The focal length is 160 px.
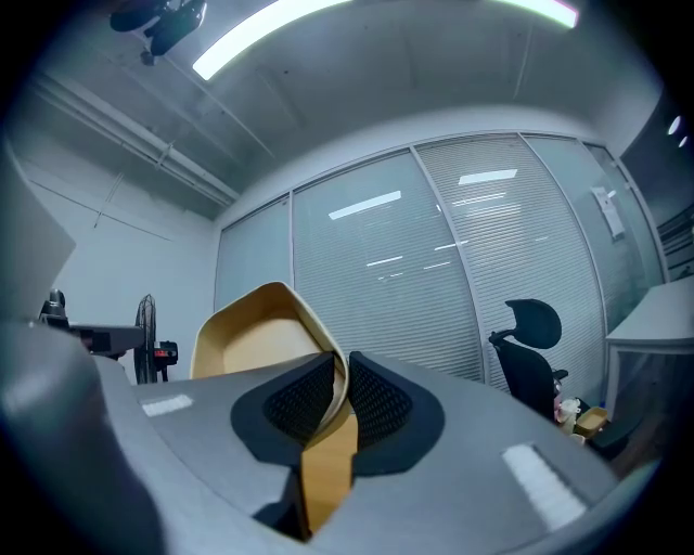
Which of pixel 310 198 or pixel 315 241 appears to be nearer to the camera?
pixel 315 241

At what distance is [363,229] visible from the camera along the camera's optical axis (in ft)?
3.35

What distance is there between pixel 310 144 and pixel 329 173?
0.61 meters

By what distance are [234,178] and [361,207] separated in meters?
2.07

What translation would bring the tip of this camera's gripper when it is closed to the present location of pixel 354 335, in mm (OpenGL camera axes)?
(59, -293, -797)

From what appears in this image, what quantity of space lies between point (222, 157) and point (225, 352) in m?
2.97

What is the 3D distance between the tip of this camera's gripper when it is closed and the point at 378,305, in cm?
81.8

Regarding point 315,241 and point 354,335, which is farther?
point 315,241

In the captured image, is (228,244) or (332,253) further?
(228,244)

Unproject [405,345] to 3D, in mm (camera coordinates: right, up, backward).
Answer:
(316, -370, -797)

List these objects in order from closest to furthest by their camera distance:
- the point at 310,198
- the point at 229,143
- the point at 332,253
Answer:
the point at 332,253 < the point at 310,198 < the point at 229,143

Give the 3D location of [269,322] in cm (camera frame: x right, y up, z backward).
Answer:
(-7.9, -5.0, -15.9)

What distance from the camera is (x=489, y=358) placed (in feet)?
2.02

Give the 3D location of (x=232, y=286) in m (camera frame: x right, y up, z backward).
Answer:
(-1.060, -0.111, -1.374)

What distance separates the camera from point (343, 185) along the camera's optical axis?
1161mm

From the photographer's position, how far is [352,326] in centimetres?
91.7

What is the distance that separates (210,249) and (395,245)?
2.08 m

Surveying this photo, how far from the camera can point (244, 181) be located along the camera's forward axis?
172.8 centimetres

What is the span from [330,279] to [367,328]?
1.243ft

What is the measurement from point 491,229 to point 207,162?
3258 mm

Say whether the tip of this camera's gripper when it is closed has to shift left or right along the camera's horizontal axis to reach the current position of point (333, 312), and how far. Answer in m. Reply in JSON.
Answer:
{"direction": "left", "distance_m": 0.062}

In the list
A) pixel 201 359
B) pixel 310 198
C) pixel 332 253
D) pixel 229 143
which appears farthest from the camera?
pixel 229 143

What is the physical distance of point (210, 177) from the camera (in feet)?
4.34

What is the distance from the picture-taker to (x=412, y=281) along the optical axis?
854 mm

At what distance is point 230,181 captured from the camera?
6.229ft

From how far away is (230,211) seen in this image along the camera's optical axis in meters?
1.68

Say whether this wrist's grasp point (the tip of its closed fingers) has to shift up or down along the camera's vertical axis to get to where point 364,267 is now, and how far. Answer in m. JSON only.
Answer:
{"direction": "up", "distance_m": 0.099}
